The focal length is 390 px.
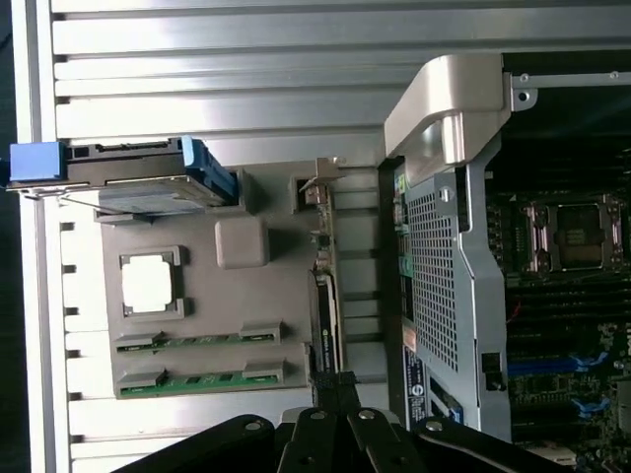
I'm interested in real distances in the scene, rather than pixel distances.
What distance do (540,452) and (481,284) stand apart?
0.820ft

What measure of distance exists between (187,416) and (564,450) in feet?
1.13

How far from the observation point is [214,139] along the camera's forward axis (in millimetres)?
369

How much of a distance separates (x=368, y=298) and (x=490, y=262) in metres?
0.17

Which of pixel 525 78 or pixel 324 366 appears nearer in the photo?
pixel 525 78

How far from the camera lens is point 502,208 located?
1.147 ft

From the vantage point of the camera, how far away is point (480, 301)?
201 mm

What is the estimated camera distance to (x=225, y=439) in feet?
0.30

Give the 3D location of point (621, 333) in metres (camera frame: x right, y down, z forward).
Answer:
(0.285, 0.086, 0.357)

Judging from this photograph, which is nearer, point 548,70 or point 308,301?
point 548,70

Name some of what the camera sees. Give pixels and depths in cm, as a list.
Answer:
- upright expansion card (327, 286): 28.7 cm
- grey parts tray (113, 325): 35.5 cm
- open pc case (444, 276): 24.3 cm
- hard drive (149, 184): 22.3 cm
- loose cpu (149, 286): 34.3 cm
- cpu socket (572, 233): 35.4 cm

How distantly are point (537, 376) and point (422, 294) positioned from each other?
165 mm

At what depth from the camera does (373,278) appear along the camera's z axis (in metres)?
0.37

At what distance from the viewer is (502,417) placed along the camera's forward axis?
0.659 feet

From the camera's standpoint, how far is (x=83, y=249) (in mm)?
362

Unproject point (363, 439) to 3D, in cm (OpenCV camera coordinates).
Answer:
(1.2, 4.8, 9.4)

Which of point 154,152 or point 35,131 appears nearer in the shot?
point 154,152

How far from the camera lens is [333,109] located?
1.222 ft
